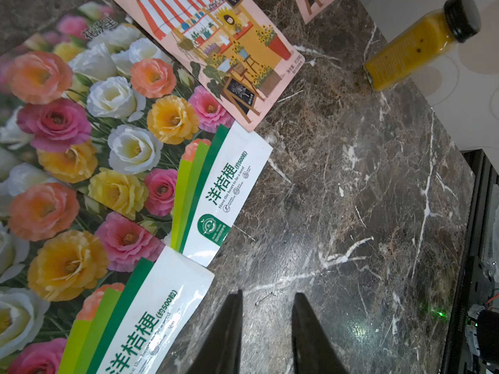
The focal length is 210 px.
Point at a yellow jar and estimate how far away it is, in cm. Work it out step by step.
Location: (409, 50)
Opposite edges: (411, 25), (433, 59)
Span in the image = √((433 - 411)² + (59 - 25)²) = 40 px
Physical span ≈ 4.2 cm
Depth = focal length × physical span / span in the image = 210 × 4.2 / 40 = 22.1 cm
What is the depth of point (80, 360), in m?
0.12
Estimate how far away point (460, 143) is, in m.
0.45
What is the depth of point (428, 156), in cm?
33.9
